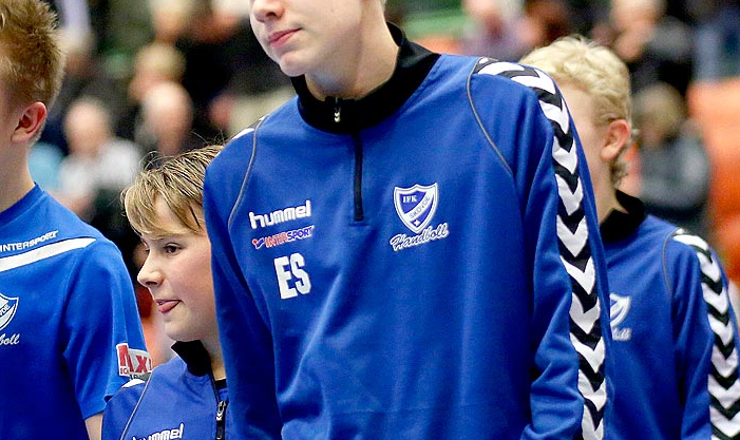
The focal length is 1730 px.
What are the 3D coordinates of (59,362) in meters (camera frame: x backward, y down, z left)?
(-3.64, 0.30, 0.64)

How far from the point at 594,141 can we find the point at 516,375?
158 centimetres

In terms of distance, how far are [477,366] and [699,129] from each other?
311 inches

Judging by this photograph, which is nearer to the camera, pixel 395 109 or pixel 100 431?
pixel 395 109

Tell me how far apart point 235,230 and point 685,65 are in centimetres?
850

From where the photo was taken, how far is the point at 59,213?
382 centimetres

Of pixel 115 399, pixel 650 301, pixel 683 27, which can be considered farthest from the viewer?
pixel 683 27

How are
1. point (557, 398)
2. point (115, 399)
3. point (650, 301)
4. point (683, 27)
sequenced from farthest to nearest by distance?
point (683, 27), point (650, 301), point (115, 399), point (557, 398)

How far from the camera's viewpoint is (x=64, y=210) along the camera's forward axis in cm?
387

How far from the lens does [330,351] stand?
289cm

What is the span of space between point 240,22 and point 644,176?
15.0 ft

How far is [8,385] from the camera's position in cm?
360

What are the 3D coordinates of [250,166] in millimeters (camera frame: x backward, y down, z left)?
(-3079, -94, 209)

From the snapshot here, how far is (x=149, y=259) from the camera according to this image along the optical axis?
3.60m

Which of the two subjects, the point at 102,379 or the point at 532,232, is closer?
the point at 532,232

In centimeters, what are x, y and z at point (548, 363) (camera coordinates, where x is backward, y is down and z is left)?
(-278, 23, -29)

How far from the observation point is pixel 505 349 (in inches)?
111

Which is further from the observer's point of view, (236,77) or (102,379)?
(236,77)

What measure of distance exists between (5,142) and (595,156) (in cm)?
145

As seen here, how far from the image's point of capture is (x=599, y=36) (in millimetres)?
11640

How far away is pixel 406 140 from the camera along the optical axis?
2.94 m

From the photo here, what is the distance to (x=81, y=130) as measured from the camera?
42.8 feet

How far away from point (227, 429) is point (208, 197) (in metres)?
0.53
